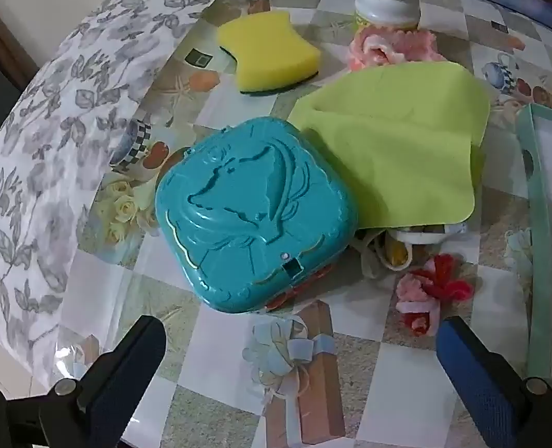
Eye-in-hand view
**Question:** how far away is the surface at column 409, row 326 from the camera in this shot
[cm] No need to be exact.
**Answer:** Approx. 18 cm.

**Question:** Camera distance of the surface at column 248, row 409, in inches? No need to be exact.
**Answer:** Approx. 7 in.

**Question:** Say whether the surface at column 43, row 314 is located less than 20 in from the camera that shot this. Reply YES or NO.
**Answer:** YES.

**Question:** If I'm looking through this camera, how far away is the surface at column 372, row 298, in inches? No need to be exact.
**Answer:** Approx. 8 in.

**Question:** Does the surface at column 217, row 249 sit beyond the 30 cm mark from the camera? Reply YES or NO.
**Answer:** NO.

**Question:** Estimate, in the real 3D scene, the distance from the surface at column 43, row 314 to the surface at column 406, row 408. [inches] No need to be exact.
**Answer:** Approx. 12 in.

